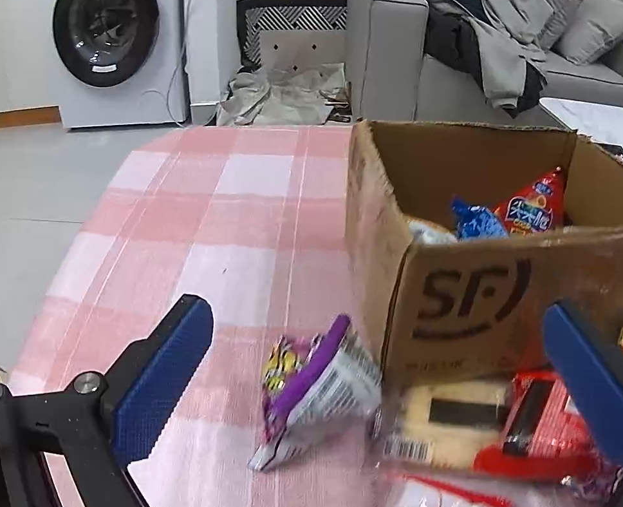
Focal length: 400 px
Between the table located at (234, 230) and the red wrapper located at (536, 431), the one lying at greater depth is the table.
Looking through the camera, the blue snack packet located at (475, 221) is about 293mm away.
The segment joining the blue snack packet located at (475, 221) and the table located at (234, 230) has a length of 250mm.
From the camera's viewpoint, the closer of the surface at (556, 137) and the cardboard box located at (524, 288) is the cardboard box located at (524, 288).
From the viewpoint of this photo, the surface at (436, 337) is 232mm away.
The camera's distance to the pale yellow packet located at (448, 417) comes out to 247mm.
Taking depth into account, the purple-and-silver packet located at (311, 389) and the cardboard box located at (524, 288) are 133mm apart.
In this image, the depth of the red snack bag located at (532, 207) is roughly 322mm.
